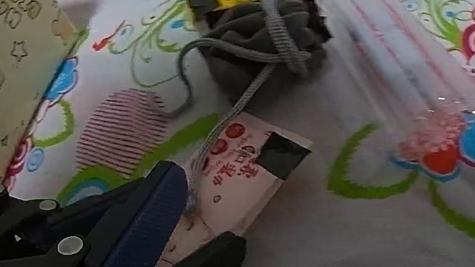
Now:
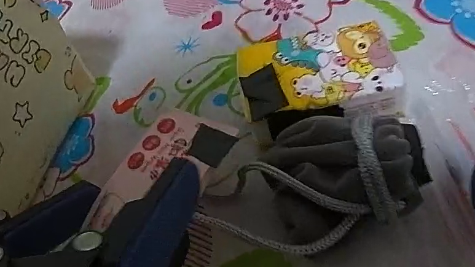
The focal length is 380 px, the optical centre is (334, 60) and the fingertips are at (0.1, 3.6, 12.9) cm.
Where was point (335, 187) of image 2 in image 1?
[249, 41]
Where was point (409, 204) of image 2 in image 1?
[315, 55]
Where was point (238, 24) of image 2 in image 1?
out of view
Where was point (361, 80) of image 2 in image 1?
out of view
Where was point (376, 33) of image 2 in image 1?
out of view
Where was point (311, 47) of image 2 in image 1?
out of view
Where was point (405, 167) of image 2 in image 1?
[301, 19]
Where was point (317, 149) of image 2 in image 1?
[237, 21]
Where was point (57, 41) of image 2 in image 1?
out of view
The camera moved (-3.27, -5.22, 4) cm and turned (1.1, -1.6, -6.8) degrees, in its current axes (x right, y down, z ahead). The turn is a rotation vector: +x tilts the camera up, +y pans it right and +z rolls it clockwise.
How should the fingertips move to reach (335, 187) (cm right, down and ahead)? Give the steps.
Match in image 1: (249, 41)
Lens distortion: small
With the camera's turn undone = (249, 41) rotated by (-1.1, 1.6, 6.8) degrees = (263, 39)
Parallax in y = 39 - 187 = -148 px
Pixels from centre = 39 - 60 = -21 px
Depth = (focal length × move down - pixels from centre × move ahead) / parallax = (380 × (-5.22) - (-21) × 4) / (-148) = (-1983.6 - (-84)) / (-148) = -1899.6 / (-148) = 12.8 cm
Right of the camera ≈ 0.0 cm
Down from the camera ≈ 4.5 cm
Offset = (right, down, depth) - fingertips = (0.0, 4.5, 12.8) - (0.1, 3.6, 12.9) = (-0.1, 0.9, -0.1) cm
Between the fingers? yes
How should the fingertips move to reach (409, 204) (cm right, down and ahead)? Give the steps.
Match in image 1: (315, 55)
Lens distortion: noticeable, but triangulation still works here
With the camera's turn undone = (315, 55) rotated by (-1.1, 1.6, 6.8) degrees = (326, 61)
Parallax in y = 61 - 204 = -143 px
Pixels from centre = 61 - 60 = 1 px
Depth = (focal length × move down - pixels from centre × move ahead) / parallax = (380 × (-5.22) - 1 × 4) / (-143) = (-1983.6 - 4) / (-143) = -1987.6 / (-143) = 13.9 cm
Right of the camera ≈ 2.9 cm
Down from the camera ≈ 5.6 cm
Offset = (right, down, depth) - fingertips = (2.9, 5.6, 13.9) - (0.1, 3.6, 12.9) = (2.8, 2.0, 1.0) cm
Between the fingers? no
